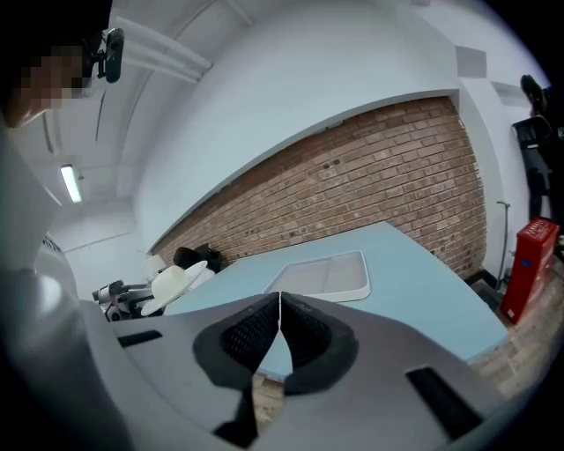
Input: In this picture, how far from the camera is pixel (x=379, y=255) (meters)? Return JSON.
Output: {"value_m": 0.404}
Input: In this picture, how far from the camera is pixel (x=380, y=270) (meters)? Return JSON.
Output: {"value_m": 0.326}
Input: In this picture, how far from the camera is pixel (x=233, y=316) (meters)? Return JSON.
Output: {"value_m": 0.065}
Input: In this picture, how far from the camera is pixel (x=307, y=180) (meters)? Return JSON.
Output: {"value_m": 0.864}
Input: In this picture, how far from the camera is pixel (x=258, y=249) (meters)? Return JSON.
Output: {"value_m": 1.147}
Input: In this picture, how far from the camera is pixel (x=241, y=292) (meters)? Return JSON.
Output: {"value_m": 0.529}
